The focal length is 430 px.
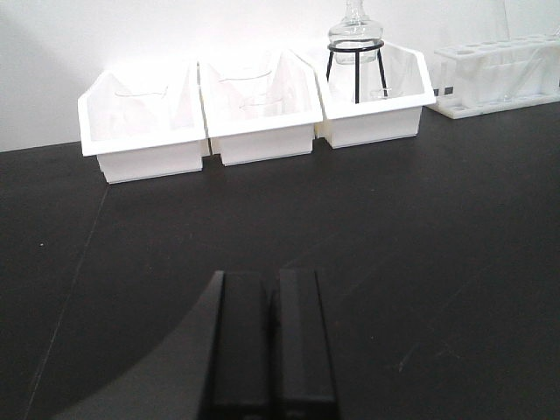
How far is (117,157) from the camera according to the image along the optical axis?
56.3 cm

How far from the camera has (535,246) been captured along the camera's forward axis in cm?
38.3

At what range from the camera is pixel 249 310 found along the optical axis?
95 mm

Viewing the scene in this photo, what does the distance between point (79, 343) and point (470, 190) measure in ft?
1.360

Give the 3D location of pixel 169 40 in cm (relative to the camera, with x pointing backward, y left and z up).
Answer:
(-71.2, 16.3, 24.7)

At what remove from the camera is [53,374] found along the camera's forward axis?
1.009 feet

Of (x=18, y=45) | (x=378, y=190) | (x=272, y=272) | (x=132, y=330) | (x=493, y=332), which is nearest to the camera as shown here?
(x=493, y=332)

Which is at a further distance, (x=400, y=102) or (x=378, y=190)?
(x=400, y=102)

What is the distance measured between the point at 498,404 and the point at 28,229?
0.482 m

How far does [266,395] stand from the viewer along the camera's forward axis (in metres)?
0.074

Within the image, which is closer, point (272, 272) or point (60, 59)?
point (272, 272)

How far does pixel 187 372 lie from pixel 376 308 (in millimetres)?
287

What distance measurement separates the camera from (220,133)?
0.560 metres

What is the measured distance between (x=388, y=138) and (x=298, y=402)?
1.951 ft

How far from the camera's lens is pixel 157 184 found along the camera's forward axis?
0.573m

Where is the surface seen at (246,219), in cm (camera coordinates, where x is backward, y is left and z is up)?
(-47.0, 2.4, -3.1)

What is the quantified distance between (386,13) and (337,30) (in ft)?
0.637

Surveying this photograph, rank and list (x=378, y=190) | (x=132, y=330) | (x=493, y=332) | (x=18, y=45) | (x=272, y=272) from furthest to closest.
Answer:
(x=18, y=45)
(x=378, y=190)
(x=272, y=272)
(x=132, y=330)
(x=493, y=332)

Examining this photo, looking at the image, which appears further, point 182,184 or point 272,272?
point 182,184

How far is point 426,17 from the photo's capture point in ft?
2.538

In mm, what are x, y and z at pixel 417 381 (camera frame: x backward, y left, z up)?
(-275, -95, -121)

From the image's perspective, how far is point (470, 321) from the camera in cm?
31.4

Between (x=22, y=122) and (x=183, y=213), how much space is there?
412 millimetres
